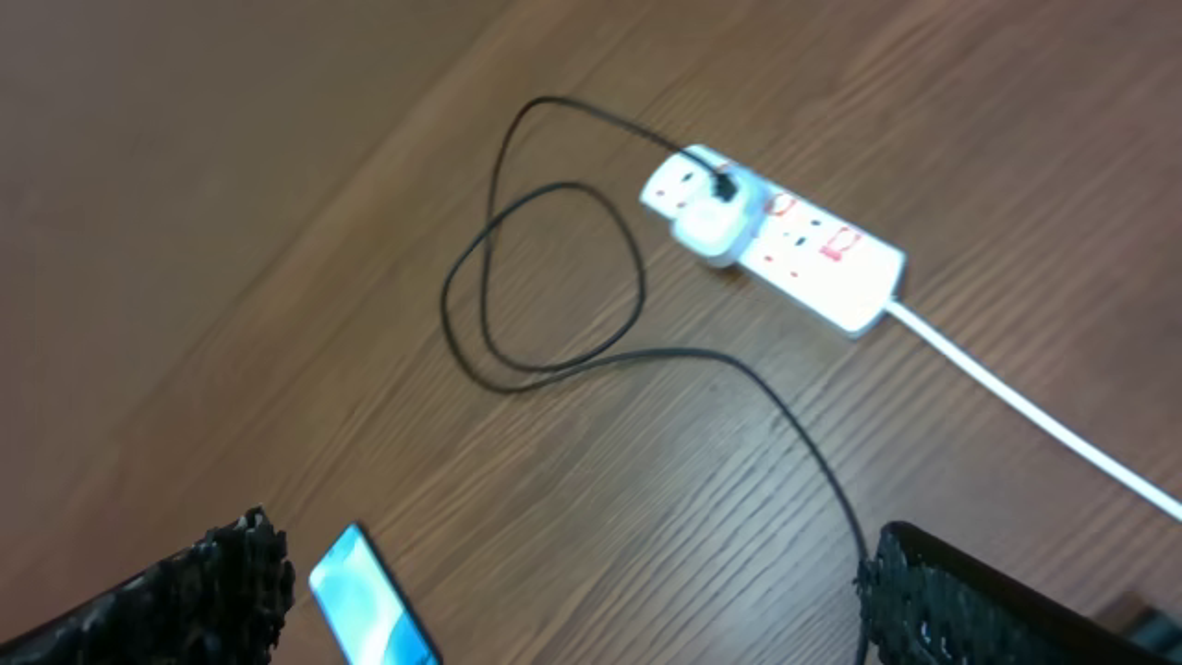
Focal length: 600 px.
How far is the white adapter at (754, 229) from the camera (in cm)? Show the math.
True size ≈ 20.7 cm
Opposite edges: (654, 176), (889, 301)
Size in pixels = √((889 − 654)² + (301 − 176)²) = 266 px
Distance from the camera = focal length × true size / size in pixels = 600 × 20.7 / 266 = 46.7 cm
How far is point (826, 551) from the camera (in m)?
0.389
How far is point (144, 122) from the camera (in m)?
0.573
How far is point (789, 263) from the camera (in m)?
0.429
